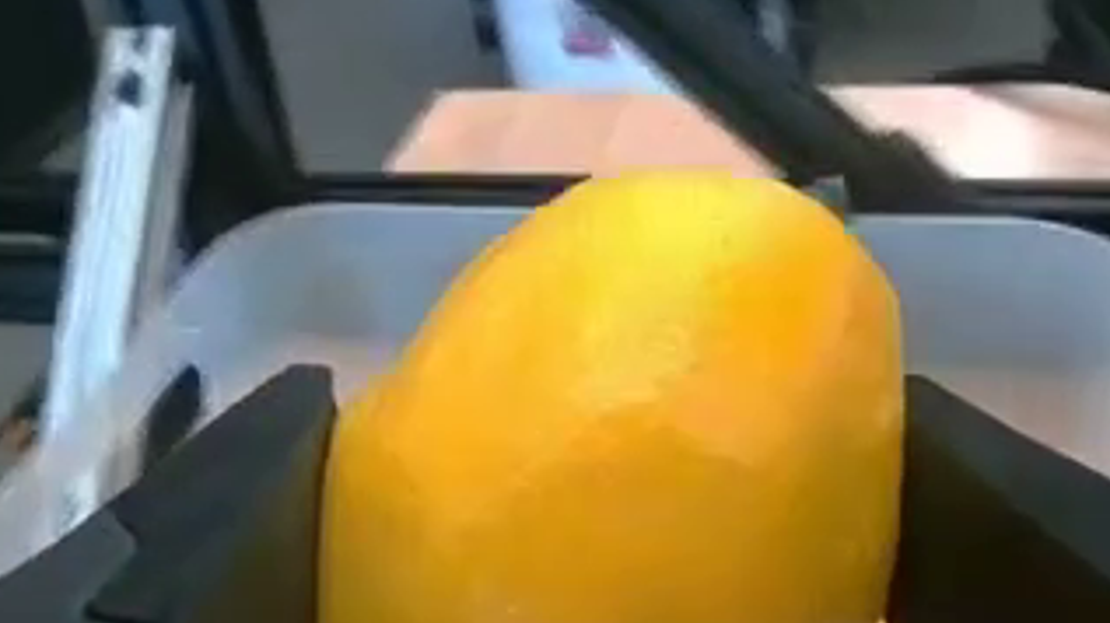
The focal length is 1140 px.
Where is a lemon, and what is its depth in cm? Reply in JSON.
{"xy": [621, 446], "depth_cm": 8.5}
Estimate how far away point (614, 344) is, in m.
0.088
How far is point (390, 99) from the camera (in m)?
2.295
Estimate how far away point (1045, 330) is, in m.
0.226
